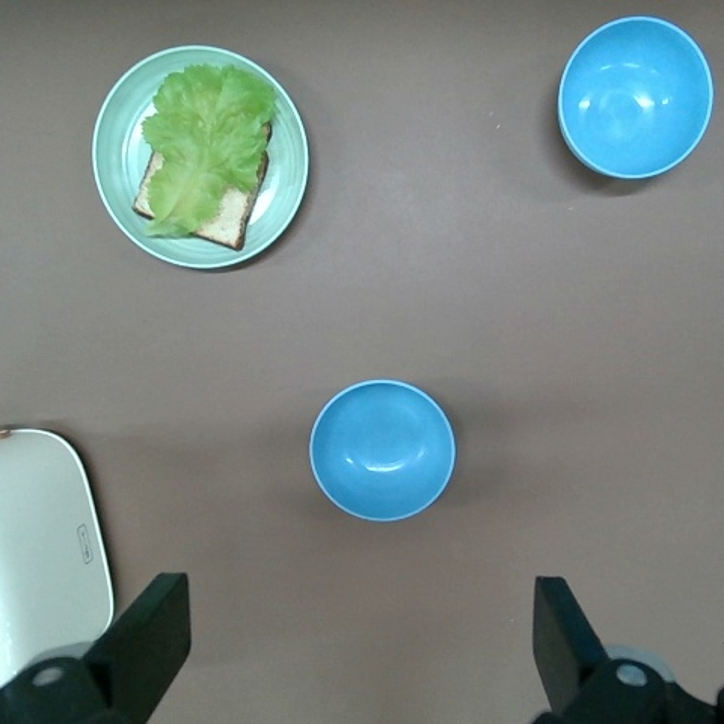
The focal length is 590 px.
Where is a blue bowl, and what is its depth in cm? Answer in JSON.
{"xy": [635, 91], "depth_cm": 53.5}
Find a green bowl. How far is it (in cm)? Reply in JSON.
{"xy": [119, 150], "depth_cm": 54.4}
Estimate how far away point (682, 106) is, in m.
0.520
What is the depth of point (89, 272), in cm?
57.0
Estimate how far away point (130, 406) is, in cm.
58.8
